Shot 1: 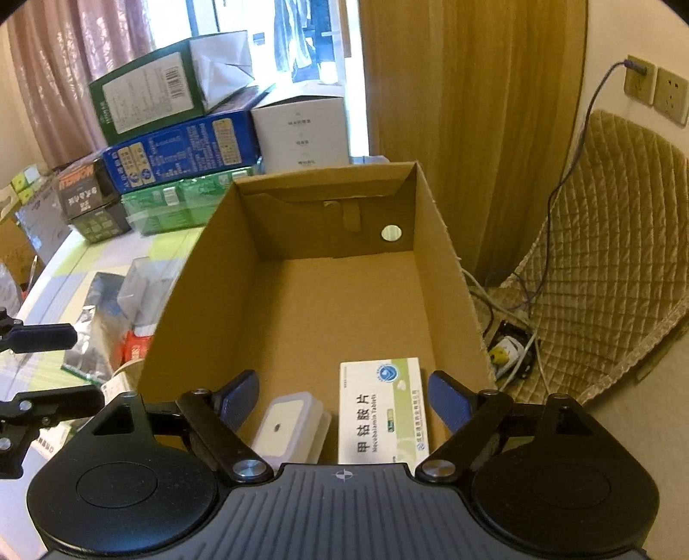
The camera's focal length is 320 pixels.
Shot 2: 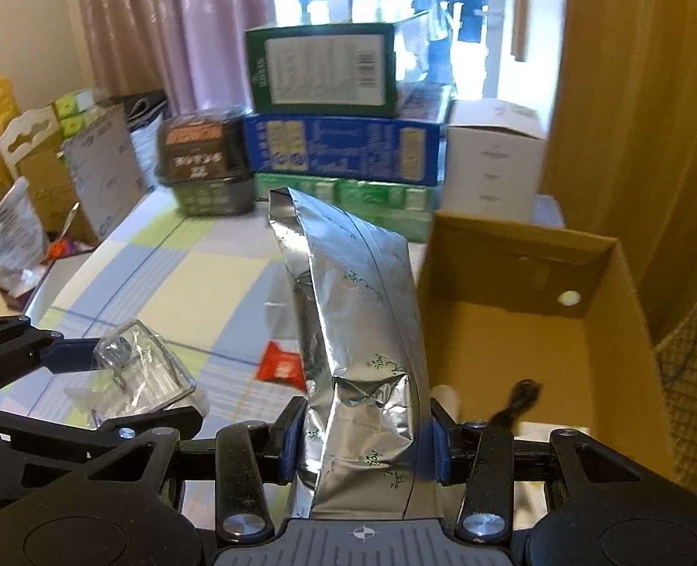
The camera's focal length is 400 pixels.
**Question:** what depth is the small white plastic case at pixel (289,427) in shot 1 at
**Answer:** 22.1 cm

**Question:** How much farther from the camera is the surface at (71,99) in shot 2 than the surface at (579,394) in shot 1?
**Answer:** 63.4 cm

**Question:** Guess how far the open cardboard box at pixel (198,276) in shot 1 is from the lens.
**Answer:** 25.7 cm

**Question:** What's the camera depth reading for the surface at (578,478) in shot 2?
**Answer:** 6.2 cm

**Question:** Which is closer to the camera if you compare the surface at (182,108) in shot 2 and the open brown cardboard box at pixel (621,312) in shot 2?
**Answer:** the open brown cardboard box at pixel (621,312) in shot 2

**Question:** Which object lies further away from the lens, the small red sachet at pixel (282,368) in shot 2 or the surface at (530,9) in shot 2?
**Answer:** the surface at (530,9) in shot 2

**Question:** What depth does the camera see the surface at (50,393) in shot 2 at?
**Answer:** 41.6 cm

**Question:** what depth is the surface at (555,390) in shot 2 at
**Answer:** 38.5 cm

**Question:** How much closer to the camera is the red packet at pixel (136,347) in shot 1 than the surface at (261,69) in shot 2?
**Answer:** 14.6 cm

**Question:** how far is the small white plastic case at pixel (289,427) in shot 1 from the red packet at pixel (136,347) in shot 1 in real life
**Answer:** 23.2 cm

